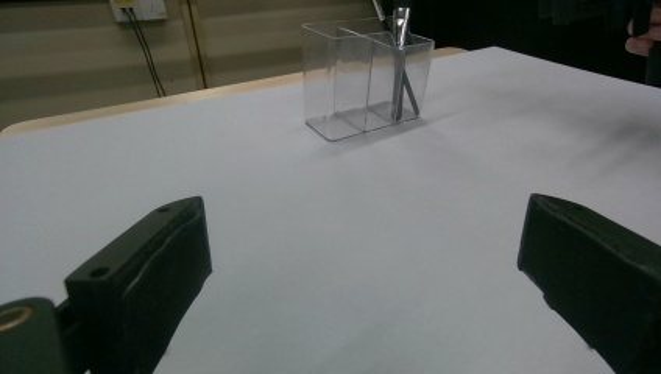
distance from camera to the white table seen at (273, 203) (centimeters): 26.3
the dark brush seen at (401, 74) distance from lens (centimeters): 34.0
direct distance the white table seen at (273, 203)–the surface at (476, 303) (centimeters): 15.5
the surface at (452, 173) distance from lens (centimeters): 30.2
front-most of the surface at (228, 175), the surface at (89, 19): surface at (228, 175)
shallower of the surface at (476, 303) and the surface at (195, 251): surface at (195, 251)
